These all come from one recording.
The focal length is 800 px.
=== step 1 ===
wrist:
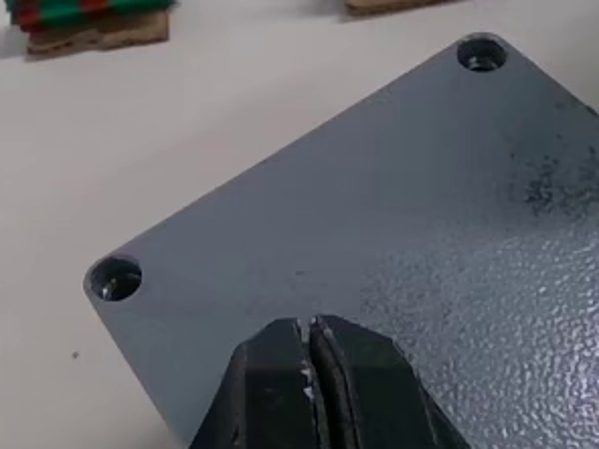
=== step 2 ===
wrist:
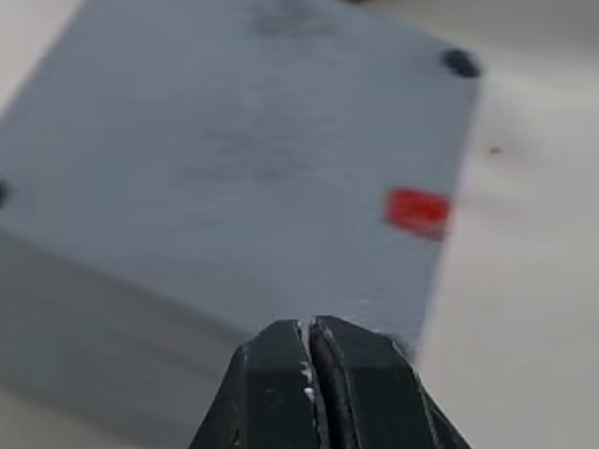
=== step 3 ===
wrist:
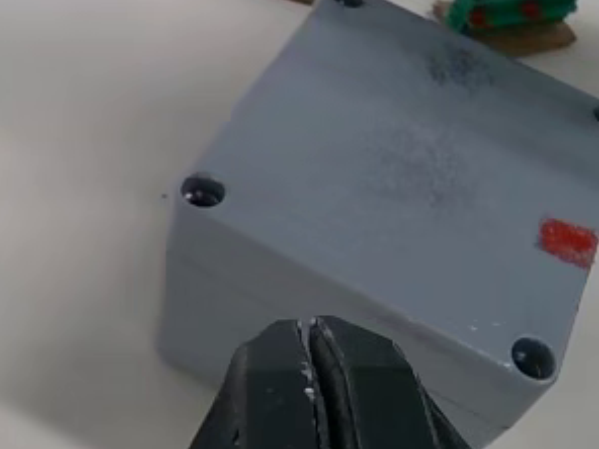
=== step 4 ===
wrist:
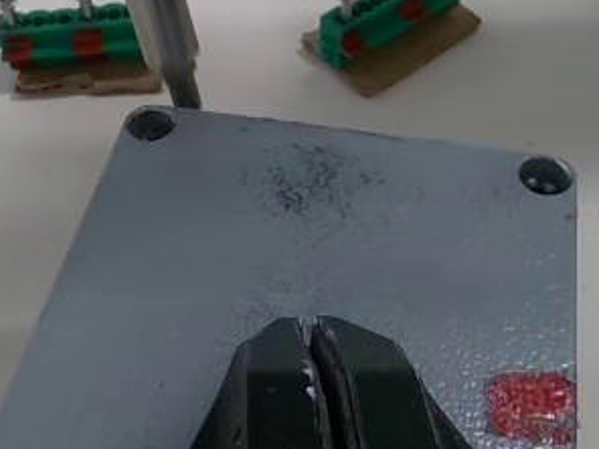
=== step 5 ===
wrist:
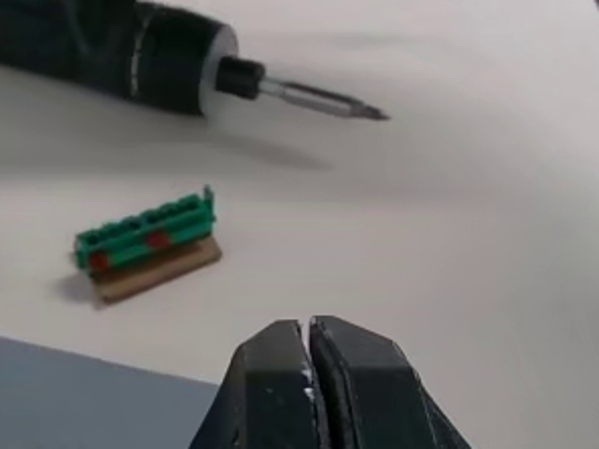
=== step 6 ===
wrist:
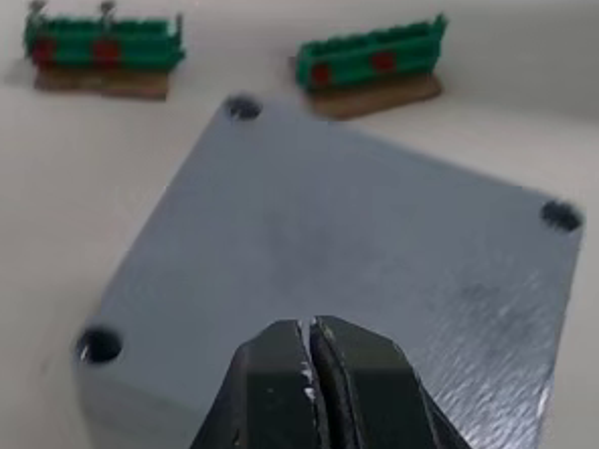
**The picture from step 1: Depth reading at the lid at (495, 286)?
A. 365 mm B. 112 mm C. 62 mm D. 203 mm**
B

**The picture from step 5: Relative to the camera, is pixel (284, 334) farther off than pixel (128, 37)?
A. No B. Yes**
A

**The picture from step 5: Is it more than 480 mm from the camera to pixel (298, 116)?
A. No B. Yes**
A

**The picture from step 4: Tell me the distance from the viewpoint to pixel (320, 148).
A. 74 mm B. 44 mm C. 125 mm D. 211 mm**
C

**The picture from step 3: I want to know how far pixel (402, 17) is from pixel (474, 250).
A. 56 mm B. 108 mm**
A

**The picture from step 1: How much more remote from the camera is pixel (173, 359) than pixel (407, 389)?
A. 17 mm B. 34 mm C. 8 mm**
B

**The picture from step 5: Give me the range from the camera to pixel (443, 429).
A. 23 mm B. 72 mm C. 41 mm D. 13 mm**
B

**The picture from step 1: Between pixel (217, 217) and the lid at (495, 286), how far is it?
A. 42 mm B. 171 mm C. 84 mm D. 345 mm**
A

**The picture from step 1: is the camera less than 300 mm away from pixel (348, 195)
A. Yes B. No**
A

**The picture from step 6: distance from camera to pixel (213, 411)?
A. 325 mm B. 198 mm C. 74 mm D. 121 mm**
C

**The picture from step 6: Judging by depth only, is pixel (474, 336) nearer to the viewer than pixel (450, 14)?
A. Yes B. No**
A

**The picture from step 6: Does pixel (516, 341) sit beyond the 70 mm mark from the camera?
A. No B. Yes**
B

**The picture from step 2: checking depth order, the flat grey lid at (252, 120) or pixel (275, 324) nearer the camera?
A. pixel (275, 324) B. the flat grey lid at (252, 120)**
A

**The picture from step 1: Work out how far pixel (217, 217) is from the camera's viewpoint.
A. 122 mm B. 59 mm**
A

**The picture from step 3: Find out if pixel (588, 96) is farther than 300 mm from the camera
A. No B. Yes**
A

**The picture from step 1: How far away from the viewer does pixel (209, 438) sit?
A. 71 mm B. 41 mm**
A

